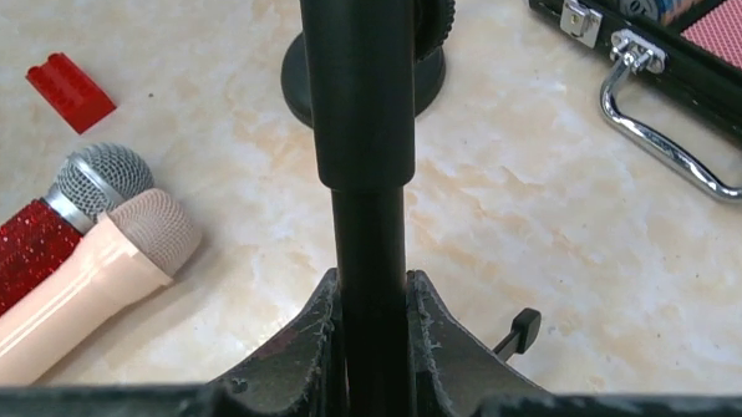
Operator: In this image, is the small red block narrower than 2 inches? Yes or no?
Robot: Yes.
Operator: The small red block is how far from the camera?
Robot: About 14.6 inches.
